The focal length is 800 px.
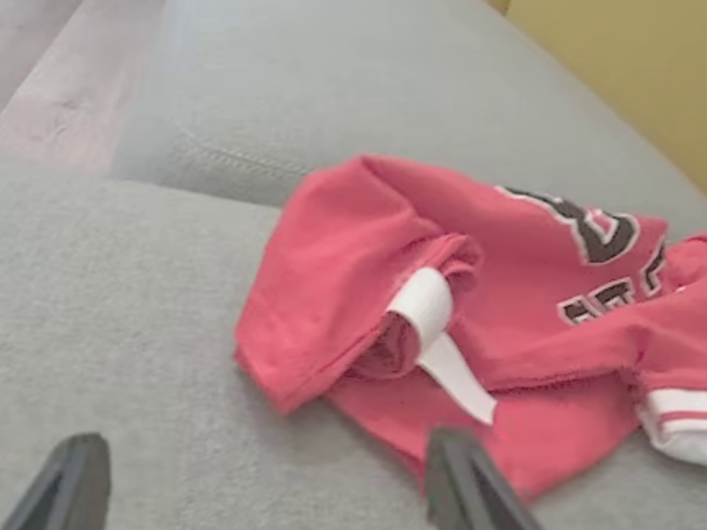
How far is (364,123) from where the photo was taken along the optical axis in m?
0.678

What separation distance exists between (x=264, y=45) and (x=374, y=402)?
58.3cm

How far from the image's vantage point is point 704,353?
0.334 m

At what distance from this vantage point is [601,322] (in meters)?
0.317

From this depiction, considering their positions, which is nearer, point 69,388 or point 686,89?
point 69,388

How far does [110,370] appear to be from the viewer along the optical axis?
0.878 feet

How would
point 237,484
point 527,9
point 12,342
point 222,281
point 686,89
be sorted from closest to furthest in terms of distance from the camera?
1. point 237,484
2. point 12,342
3. point 222,281
4. point 686,89
5. point 527,9

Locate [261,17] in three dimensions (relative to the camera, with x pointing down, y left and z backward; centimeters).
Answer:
(-25.9, 9.9, -88.5)

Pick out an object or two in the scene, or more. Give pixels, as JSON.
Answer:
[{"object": "jersey", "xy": [527, 320]}]

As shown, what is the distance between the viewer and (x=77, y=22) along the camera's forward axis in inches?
79.26

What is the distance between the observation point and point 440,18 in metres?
1.138

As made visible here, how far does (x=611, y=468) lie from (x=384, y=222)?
0.398ft

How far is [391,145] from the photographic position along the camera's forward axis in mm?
657

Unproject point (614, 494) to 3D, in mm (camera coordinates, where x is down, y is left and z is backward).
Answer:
(81, -91, -283)

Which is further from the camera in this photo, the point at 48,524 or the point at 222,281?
the point at 222,281

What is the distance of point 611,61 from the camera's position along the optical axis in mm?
1194

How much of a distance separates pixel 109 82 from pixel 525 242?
4.932 feet

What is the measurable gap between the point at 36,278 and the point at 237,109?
369mm
